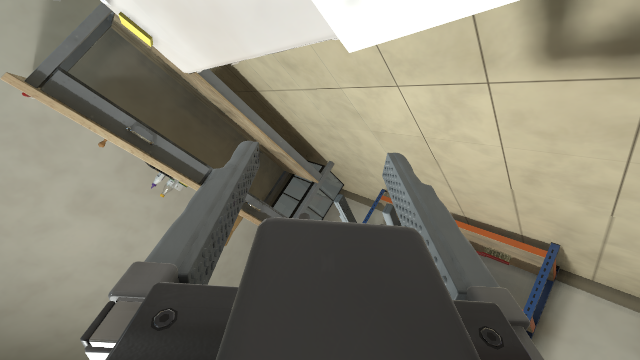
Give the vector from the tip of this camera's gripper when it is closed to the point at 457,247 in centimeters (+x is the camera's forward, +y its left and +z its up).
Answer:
(-7.4, -4.7, -3.7)

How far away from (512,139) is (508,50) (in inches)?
15.32

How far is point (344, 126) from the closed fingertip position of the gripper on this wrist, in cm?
154.7

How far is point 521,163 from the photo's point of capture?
1.063 metres

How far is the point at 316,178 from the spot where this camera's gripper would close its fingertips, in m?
2.233

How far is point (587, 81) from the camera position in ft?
2.190

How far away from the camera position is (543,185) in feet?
3.625

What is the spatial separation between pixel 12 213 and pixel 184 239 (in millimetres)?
2485

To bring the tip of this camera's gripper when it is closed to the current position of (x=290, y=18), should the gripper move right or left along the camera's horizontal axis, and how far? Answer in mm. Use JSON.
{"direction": "left", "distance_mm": 25}

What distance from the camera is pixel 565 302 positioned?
5.369 ft

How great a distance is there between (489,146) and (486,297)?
3.941 feet

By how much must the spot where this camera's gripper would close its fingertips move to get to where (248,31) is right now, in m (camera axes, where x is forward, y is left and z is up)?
(0.097, 0.072, 0.133)

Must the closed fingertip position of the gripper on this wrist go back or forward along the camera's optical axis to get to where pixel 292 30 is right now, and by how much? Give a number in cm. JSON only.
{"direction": "forward", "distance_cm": 5.7}

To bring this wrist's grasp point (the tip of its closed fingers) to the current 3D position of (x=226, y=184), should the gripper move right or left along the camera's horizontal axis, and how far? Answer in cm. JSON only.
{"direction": "left", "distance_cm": 4.2}

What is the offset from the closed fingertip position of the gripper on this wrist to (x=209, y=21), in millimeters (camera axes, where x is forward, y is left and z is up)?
(122, 121, 158)

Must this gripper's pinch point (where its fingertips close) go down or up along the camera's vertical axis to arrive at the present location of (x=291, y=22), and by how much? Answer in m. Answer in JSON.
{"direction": "up", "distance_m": 0.114}

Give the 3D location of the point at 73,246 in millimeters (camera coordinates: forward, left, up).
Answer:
(1920, 1759, -475)

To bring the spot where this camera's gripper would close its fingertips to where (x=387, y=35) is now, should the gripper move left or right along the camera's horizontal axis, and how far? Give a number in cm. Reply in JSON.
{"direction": "right", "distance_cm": 4.2}

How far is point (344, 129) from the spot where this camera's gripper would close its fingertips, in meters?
1.583

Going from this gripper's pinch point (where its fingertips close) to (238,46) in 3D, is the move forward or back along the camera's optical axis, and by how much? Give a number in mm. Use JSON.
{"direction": "forward", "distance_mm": 134}
